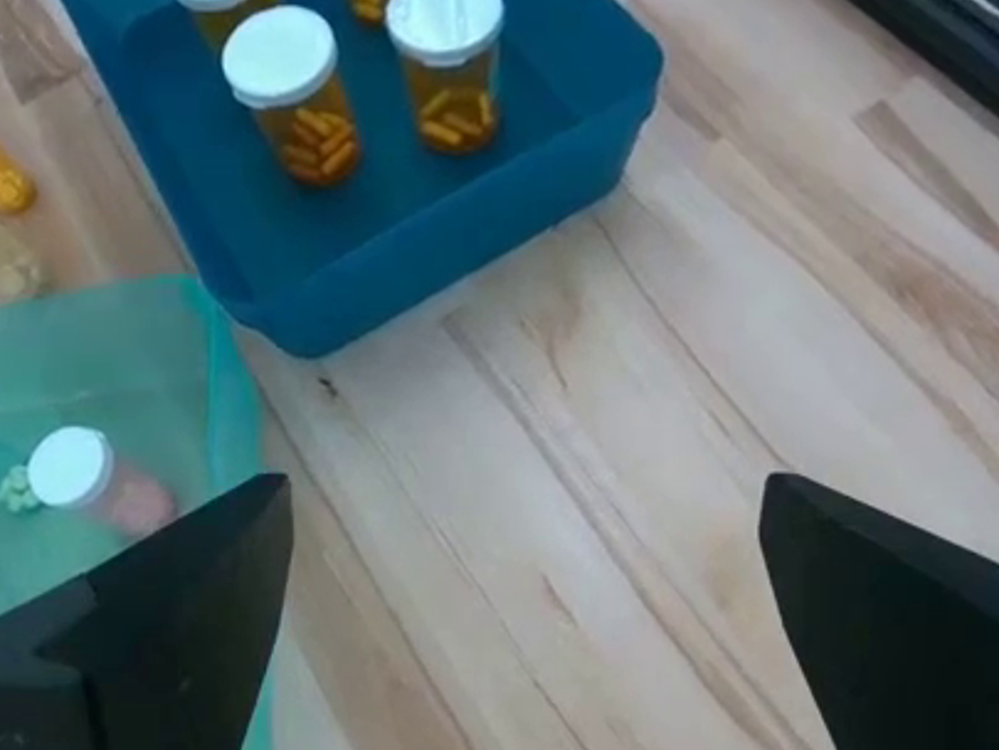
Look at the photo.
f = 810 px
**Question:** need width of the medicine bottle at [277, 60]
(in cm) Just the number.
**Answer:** 3.6

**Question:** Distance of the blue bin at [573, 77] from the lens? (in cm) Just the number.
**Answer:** 35.1

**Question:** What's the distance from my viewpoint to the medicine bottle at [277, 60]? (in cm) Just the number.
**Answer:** 31.1

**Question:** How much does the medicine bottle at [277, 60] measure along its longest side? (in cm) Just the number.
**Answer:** 7.4

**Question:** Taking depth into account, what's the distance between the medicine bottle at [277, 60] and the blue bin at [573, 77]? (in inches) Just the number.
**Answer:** 5.0

